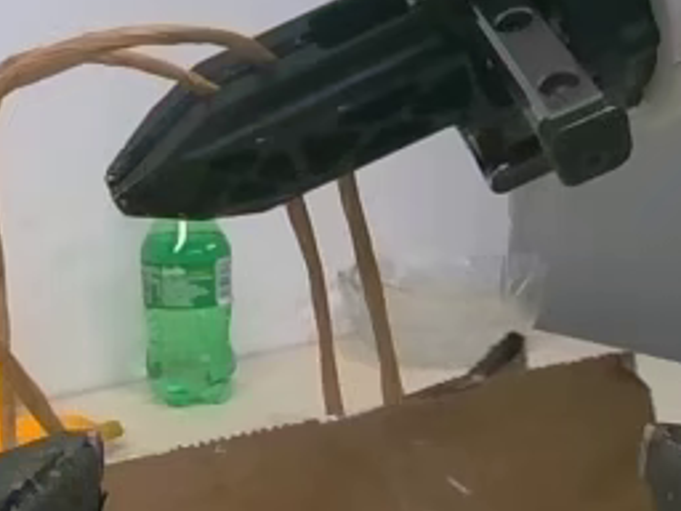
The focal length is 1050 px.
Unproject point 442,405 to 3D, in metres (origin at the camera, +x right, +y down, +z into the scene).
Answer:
(0.019, 0.029, 0.201)

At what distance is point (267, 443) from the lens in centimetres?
19.2

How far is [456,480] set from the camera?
20.5cm

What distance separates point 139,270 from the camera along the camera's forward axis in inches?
29.71

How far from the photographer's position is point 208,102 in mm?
197

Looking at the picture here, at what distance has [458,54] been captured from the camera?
197mm

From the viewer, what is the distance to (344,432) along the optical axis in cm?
19.7

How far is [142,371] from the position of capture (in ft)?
2.496

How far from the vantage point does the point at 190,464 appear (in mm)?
189

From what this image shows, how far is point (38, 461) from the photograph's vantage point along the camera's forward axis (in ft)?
0.290
